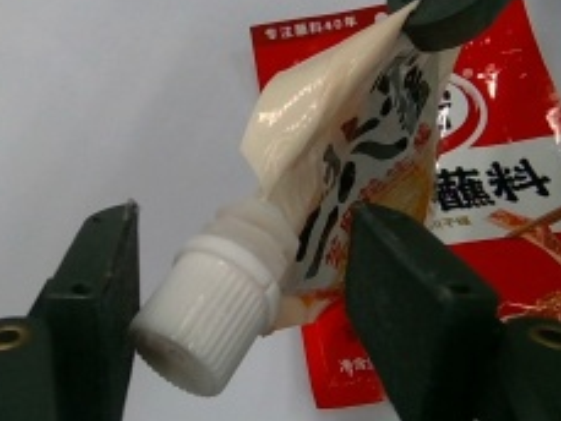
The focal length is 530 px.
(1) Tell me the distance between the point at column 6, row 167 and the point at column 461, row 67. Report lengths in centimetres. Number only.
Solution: 28.0
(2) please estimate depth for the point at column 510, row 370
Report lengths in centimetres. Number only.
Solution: 7.0
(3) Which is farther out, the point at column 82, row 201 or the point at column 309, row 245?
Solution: point at column 82, row 201
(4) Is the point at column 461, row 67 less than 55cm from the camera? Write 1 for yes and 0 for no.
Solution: 1
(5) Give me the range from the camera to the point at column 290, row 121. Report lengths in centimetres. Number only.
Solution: 9.4
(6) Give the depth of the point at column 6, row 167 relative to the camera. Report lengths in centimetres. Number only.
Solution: 31.4
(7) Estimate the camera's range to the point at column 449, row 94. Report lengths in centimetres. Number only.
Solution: 31.6
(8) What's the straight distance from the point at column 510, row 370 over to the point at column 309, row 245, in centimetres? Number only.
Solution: 6.5
